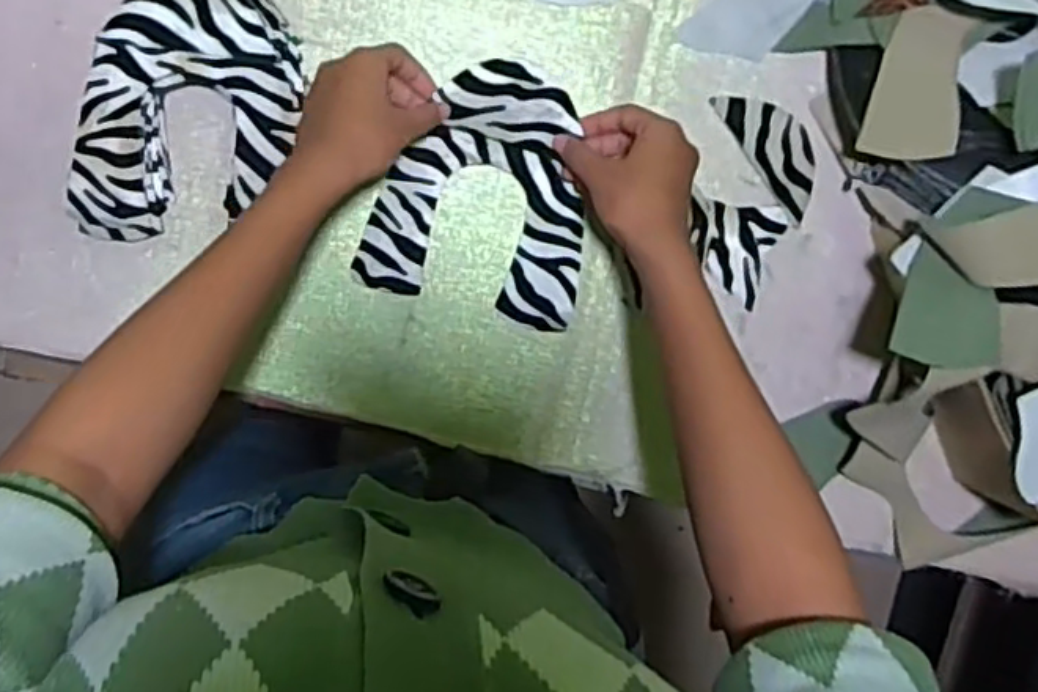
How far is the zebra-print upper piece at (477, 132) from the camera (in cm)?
63.9
